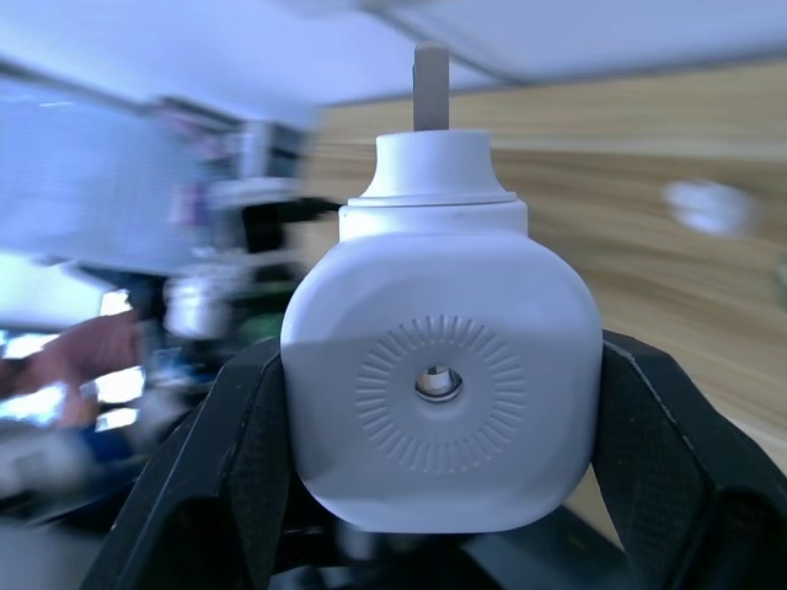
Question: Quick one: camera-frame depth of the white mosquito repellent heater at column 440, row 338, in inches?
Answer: The camera is separated from the white mosquito repellent heater at column 440, row 338 by 3.2 in.

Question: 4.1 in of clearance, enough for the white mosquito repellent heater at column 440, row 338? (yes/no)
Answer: Yes

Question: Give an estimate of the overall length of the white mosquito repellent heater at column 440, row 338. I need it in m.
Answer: Along its longest axis, the white mosquito repellent heater at column 440, row 338 measures 0.092 m.

